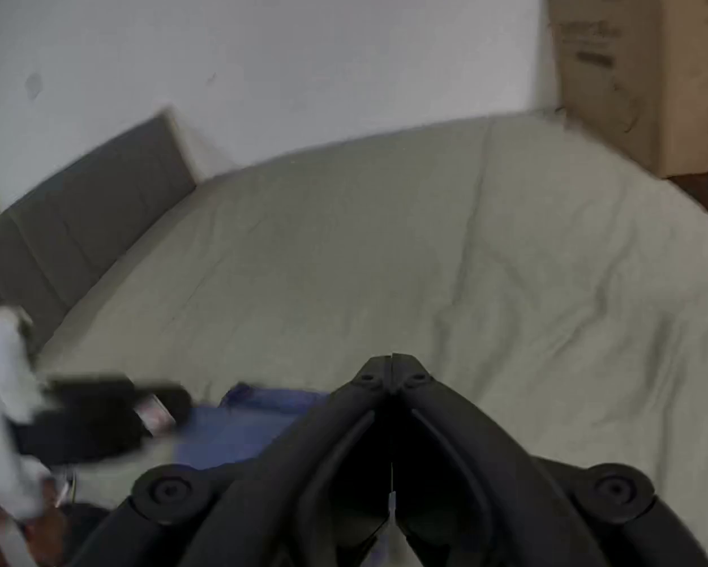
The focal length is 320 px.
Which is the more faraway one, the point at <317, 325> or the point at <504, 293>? point at <317, 325>
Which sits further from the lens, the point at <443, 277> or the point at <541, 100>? point at <541, 100>
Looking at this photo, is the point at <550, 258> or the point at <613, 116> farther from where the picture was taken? point at <613, 116>
